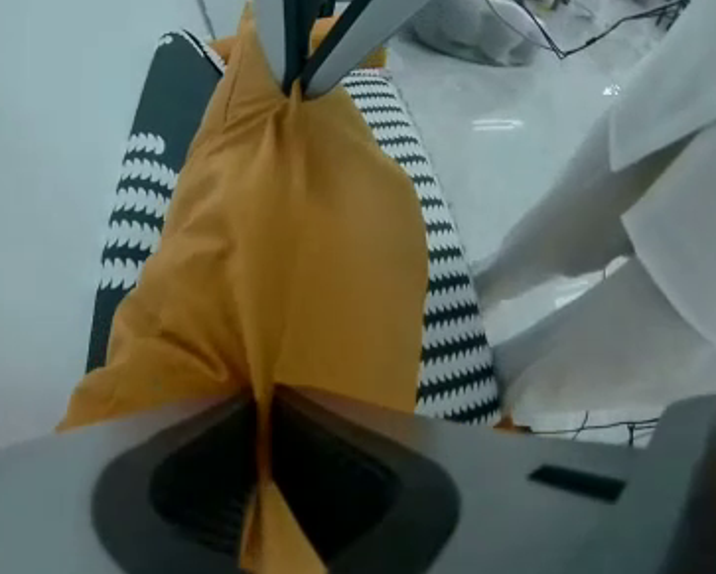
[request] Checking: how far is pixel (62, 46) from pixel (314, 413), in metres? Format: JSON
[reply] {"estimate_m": 0.566}
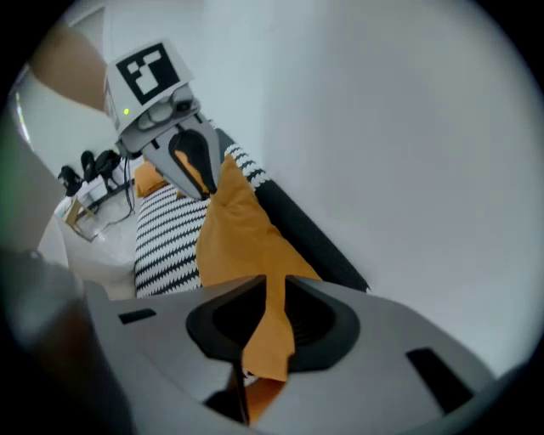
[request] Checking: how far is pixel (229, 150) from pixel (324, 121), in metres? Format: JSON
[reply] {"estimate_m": 0.437}
